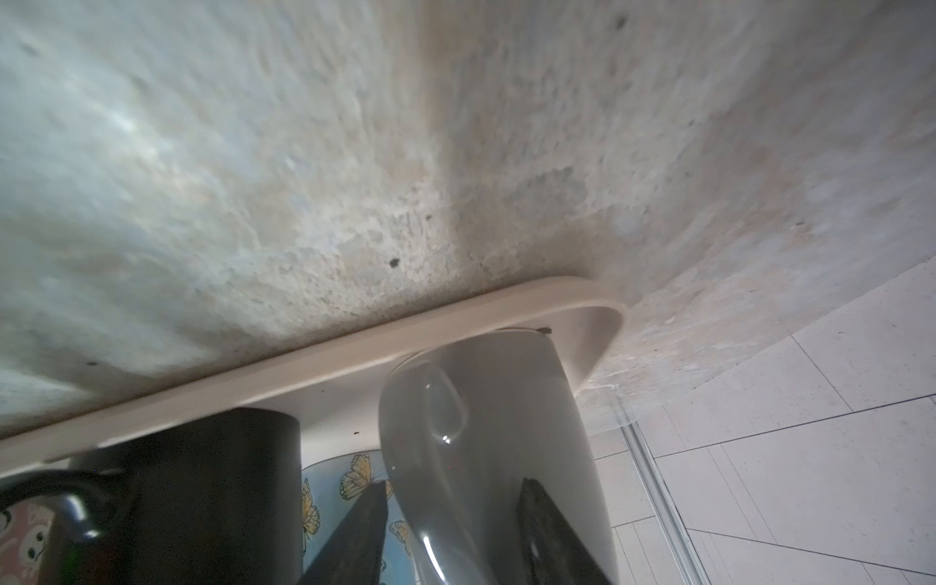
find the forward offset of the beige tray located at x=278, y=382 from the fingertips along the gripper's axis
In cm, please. 1.5cm or so.
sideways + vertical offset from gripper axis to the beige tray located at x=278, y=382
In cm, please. Shift 5.0cm to the left and 2.8cm up.
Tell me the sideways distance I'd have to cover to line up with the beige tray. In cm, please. About 5.0cm to the left.
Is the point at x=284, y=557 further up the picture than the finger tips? No.
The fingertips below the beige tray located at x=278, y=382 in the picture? Yes.
